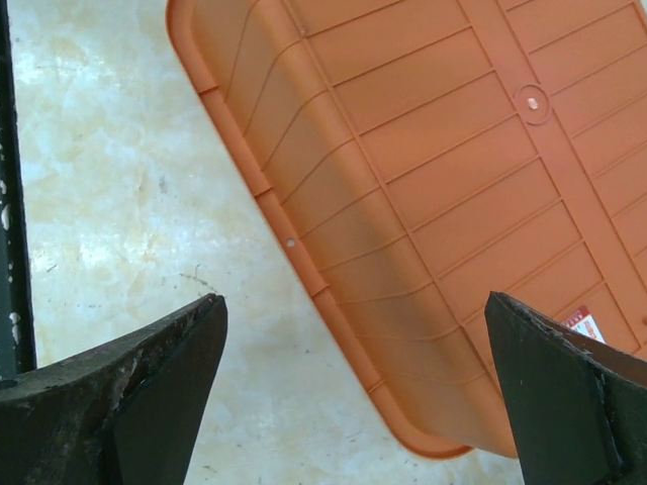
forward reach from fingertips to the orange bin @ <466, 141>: 10 cm
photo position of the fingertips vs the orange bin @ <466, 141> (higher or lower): lower
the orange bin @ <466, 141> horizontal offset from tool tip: 5 cm right
